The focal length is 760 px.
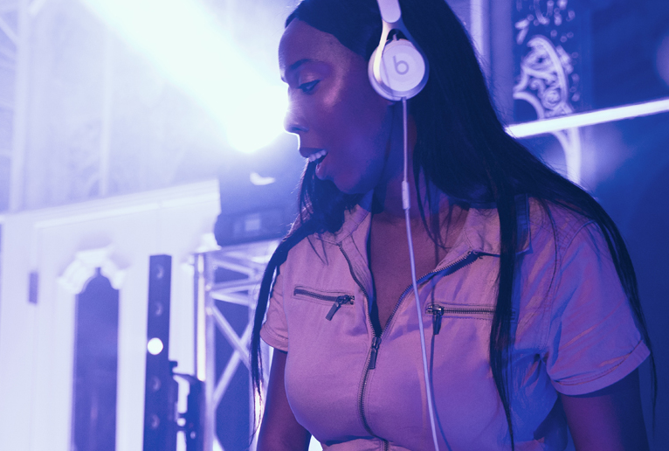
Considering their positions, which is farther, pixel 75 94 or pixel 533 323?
pixel 75 94

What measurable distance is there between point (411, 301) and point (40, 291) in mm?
4075

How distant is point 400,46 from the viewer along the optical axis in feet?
3.24

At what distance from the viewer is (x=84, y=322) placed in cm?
448

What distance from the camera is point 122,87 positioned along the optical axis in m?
4.61

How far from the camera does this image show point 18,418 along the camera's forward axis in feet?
14.4

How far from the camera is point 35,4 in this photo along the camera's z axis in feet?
15.7

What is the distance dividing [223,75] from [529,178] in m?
3.41

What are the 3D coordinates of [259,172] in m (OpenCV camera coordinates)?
(-0.30, -0.21, 3.05)

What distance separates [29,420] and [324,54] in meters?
4.03

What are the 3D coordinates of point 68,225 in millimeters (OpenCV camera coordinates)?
(-1634, -4, 4546)

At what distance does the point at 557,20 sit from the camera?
12.5 feet

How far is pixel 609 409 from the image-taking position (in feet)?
2.88

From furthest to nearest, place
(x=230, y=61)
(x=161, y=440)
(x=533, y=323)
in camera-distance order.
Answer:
(x=230, y=61) > (x=161, y=440) > (x=533, y=323)

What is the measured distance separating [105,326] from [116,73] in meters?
1.55

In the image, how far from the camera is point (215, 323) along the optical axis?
4.34 m

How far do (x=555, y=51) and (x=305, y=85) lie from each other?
2914 millimetres

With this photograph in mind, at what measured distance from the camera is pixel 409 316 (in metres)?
0.96

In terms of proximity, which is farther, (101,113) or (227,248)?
(101,113)

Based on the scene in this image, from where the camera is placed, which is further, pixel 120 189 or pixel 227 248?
pixel 120 189

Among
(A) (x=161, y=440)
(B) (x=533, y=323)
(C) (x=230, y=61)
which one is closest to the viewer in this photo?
(B) (x=533, y=323)

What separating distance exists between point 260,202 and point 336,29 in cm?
199

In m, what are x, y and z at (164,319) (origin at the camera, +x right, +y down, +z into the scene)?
(-0.69, 0.38, 3.05)
